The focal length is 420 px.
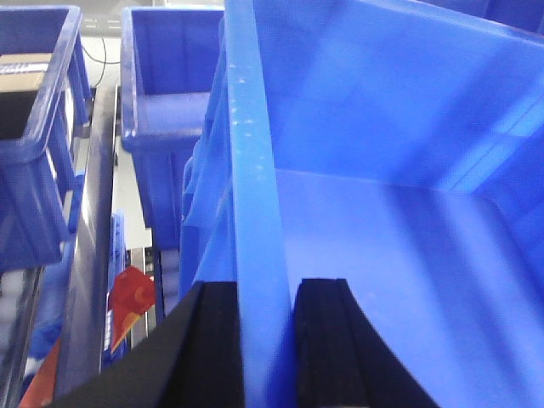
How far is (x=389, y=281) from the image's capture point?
33.3 centimetres

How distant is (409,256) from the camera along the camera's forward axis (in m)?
0.358

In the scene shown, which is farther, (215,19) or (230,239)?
(215,19)

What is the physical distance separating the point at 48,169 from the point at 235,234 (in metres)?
0.354

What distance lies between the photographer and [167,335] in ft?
0.279

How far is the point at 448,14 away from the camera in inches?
11.18

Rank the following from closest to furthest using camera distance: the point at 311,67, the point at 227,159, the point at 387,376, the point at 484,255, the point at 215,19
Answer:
the point at 387,376
the point at 227,159
the point at 311,67
the point at 484,255
the point at 215,19

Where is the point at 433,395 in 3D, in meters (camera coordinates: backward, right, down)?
(-0.294, 0.120, 0.148)

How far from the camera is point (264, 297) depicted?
0.109 m

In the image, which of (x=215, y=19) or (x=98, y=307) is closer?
(x=98, y=307)

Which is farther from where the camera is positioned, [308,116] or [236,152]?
[308,116]

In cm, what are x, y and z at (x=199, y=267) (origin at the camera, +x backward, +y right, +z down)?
(-23.1, -3.5, 4.6)

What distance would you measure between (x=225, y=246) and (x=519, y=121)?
30.2cm

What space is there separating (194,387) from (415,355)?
27.8cm

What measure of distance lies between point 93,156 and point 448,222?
1.618ft

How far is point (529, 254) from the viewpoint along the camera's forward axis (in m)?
0.402

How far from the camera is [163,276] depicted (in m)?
0.555

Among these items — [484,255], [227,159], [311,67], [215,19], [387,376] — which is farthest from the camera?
[215,19]

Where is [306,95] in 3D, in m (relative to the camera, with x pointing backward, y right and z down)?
(-0.292, 0.031, -0.063)

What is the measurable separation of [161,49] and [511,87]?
0.597 metres

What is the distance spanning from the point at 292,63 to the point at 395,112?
10.1 centimetres

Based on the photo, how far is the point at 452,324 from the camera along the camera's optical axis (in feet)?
1.077

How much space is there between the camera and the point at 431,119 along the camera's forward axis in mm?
332
